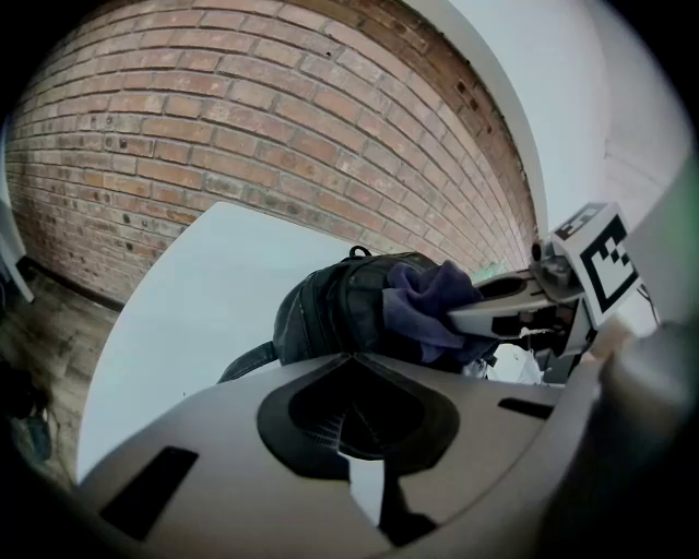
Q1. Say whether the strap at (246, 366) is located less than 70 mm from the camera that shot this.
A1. Nope.

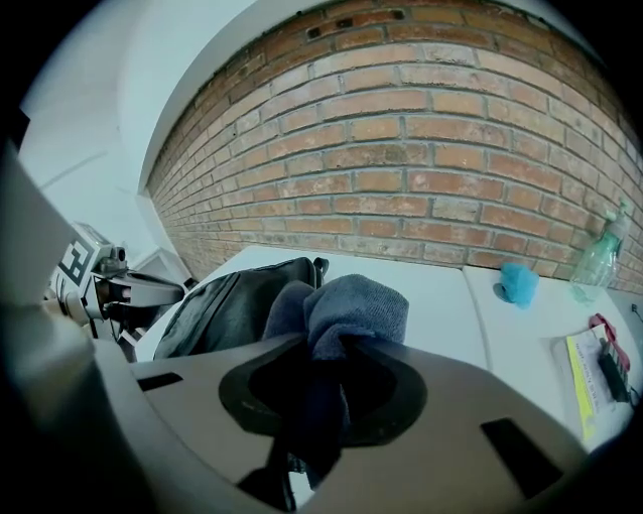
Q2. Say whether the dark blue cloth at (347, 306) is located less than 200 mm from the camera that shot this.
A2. Yep.

